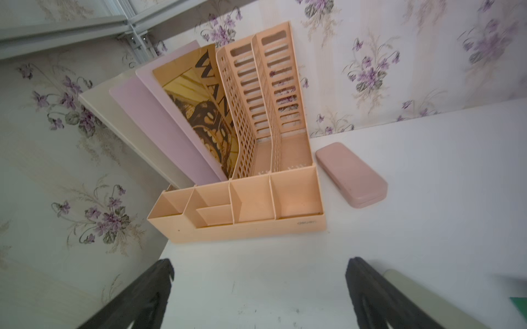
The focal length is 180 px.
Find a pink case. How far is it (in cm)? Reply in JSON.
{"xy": [363, 186], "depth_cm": 33.2}
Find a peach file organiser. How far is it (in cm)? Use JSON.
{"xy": [286, 189], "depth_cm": 33.7}
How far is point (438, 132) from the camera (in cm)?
40.9
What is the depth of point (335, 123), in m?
0.532
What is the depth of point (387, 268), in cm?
25.8
